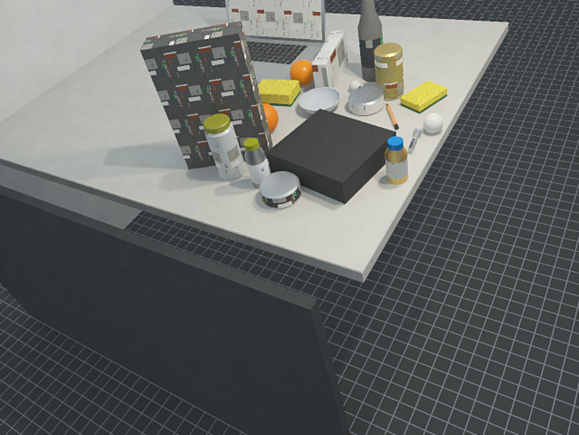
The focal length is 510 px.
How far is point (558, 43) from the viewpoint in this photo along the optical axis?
8.236ft

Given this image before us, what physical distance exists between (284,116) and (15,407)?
1226 millimetres

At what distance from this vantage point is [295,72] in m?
1.357

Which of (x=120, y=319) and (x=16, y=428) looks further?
(x=16, y=428)

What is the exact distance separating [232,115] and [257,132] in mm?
68

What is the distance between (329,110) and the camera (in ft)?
4.108

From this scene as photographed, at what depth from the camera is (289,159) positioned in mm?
1074

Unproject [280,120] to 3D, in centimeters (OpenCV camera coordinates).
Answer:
(-2.2, -24.6, 129.6)

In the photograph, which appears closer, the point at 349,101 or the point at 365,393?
the point at 349,101

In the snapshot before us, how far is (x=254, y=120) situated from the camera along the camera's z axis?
1.114m

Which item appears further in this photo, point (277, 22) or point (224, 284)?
point (277, 22)

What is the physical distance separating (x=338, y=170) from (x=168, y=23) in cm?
122.9

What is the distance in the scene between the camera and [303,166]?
3.442 ft

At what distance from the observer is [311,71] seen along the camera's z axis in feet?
4.458

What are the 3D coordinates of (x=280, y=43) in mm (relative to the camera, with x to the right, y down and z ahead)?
(-29, -534, 1581)

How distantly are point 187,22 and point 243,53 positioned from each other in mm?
1004

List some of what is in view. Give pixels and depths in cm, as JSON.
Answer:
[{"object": "can", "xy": [280, 189], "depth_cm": 104.4}, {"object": "box", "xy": [330, 61], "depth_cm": 130.5}, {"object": "ball", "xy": [432, 122], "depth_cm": 111.1}]

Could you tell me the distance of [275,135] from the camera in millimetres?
1251
